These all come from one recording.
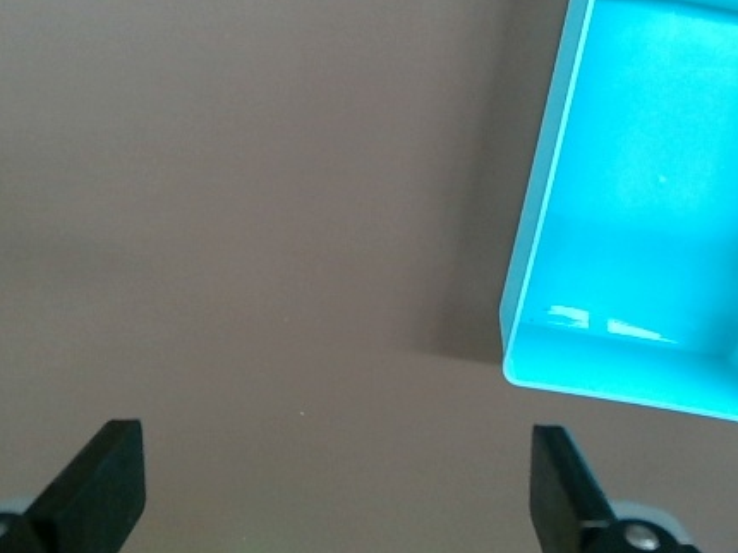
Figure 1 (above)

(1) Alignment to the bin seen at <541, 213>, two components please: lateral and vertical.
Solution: For the TCP to aim directly at the bin seen at <541, 213>, the required in-plane correction is 12.5 centimetres to the right and 1.2 centimetres up.
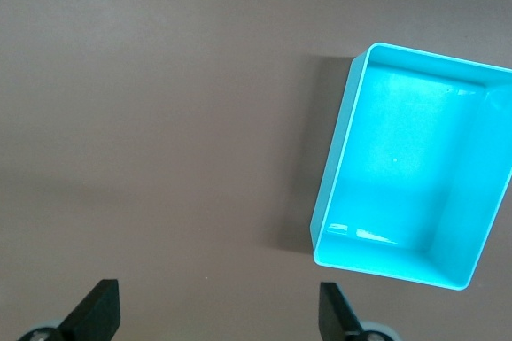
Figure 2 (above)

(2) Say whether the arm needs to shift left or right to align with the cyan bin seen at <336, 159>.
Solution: With respect to the fingers, the cyan bin seen at <336, 159> is located on the right.
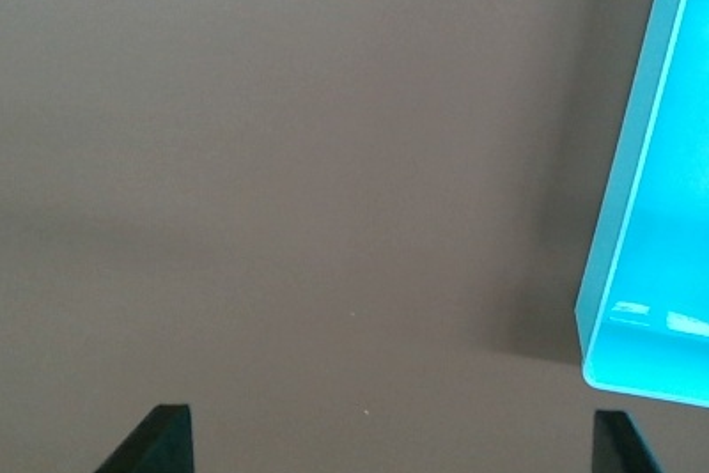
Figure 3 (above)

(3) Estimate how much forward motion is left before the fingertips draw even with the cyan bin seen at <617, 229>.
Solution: The forward offset of the cyan bin seen at <617, 229> from the gripper's fingertips along the gripper's axis is 32.9 centimetres.
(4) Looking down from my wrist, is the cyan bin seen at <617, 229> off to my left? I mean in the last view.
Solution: No.
